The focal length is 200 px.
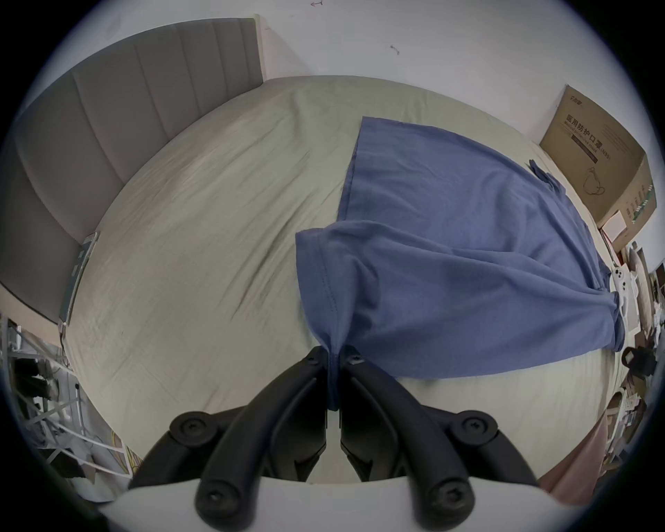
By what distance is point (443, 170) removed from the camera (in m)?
0.201

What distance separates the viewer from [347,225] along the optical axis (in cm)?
14.9

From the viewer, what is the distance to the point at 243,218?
167 mm

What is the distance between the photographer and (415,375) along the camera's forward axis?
0.112 metres

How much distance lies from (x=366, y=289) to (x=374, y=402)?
7.9cm

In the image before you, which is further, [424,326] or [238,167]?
[238,167]

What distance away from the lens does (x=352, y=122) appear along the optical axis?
273 millimetres

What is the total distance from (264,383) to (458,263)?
16.3 centimetres

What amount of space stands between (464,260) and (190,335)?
21.9 cm

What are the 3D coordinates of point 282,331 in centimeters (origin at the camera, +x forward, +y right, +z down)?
(12.3, -3.3, 4.3)

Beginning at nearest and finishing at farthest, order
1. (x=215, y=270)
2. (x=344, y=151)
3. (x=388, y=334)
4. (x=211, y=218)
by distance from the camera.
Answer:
(x=388, y=334) < (x=215, y=270) < (x=211, y=218) < (x=344, y=151)

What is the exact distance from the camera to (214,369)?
107mm

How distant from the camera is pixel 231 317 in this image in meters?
0.126

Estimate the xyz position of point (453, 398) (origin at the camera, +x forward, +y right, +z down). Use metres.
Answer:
(0.100, 0.084, 0.092)

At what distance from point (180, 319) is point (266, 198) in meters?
0.134

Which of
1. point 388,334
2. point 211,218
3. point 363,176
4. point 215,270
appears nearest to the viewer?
point 388,334

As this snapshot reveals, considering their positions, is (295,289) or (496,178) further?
(496,178)

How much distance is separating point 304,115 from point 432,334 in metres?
0.383

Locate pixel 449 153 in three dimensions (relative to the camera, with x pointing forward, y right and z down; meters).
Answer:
(0.221, 0.168, -0.163)

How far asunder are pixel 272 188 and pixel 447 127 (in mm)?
397

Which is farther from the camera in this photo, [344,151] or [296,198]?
[344,151]

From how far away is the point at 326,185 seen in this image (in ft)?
0.616

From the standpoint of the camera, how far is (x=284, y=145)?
0.230 m
